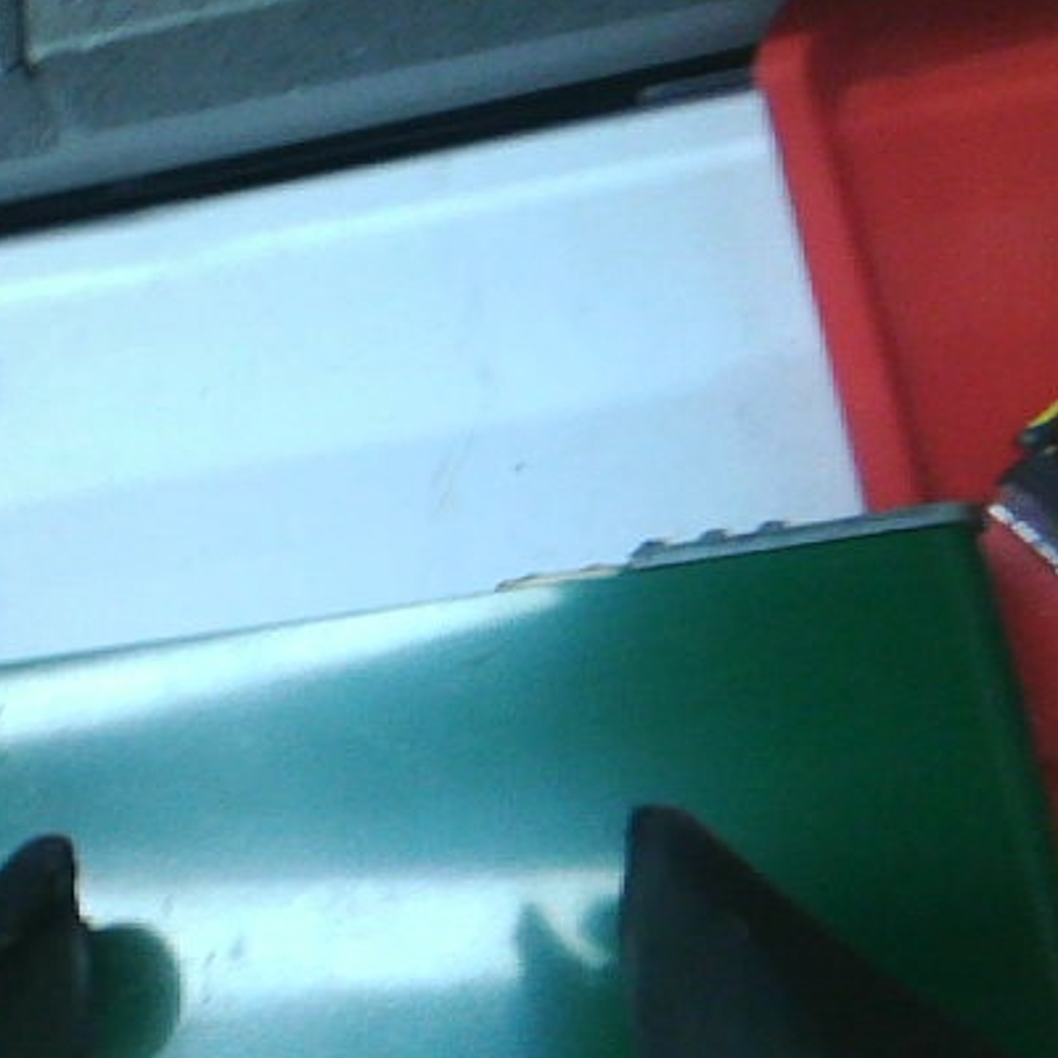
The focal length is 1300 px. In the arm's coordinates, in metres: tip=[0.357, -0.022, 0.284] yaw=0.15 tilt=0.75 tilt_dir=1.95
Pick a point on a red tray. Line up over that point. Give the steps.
Red tray: pixel (985, 122)
Going straight down, the gripper lands at: (551, 1005)
Error right in the picture ~ 0.143 m
Error up in the picture ~ 0.246 m
Picture right, in the arm's axes = (cos(yaw), sin(yaw)) = (cos(0.15), sin(0.15)) = (0.989, 0.149)
Picture up, in the arm's axes = (-sin(yaw), cos(yaw)) = (-0.149, 0.989)
Move = error right * picture right + error up * picture up = 0.143 * (0.989, 0.149) + 0.246 * (-0.149, 0.989) = (0.105, 0.265) m
Goal = tip + move = (0.357, -0.022) + (0.105, 0.265) = (0.462, 0.243) m
Length of the move = sqrt(0.105**2 + 0.265**2) = 0.285 m
Lined up to begin with (within 0.02 m)? 0.285 >= 0.02, so no
